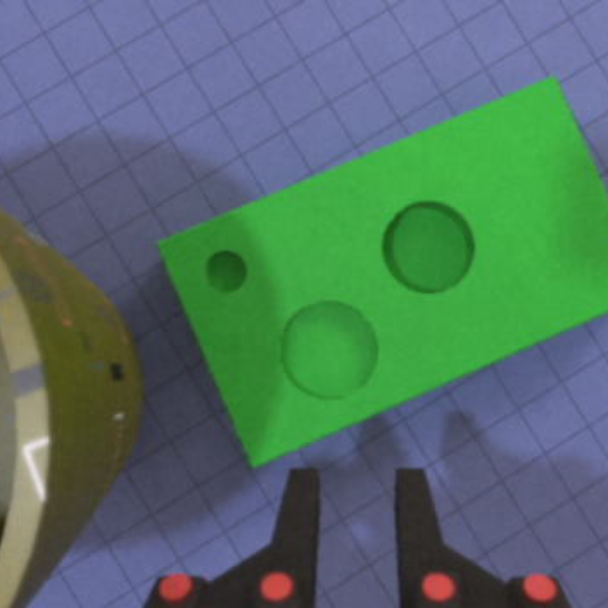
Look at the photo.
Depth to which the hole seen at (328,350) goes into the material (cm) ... 0.3 cm
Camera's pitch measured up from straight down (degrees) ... 3°
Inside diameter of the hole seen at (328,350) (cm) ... 2.2 cm
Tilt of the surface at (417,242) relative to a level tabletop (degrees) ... 0°
